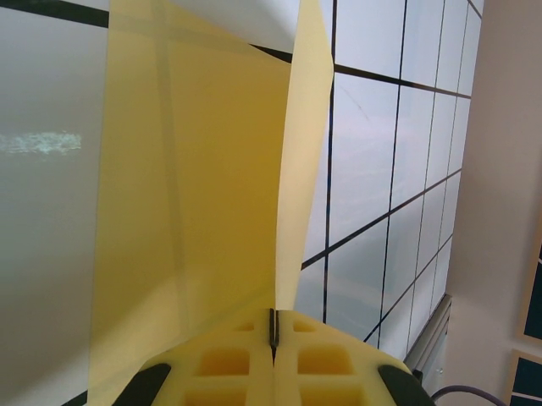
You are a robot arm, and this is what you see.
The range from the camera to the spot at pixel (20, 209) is 7.5 cm.
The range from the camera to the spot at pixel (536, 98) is 46.9 cm.
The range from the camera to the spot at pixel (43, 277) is 8.0 cm.
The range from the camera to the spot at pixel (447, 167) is 41.2 cm.
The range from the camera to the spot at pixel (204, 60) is 10.7 cm.
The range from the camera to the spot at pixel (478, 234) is 54.5 cm.
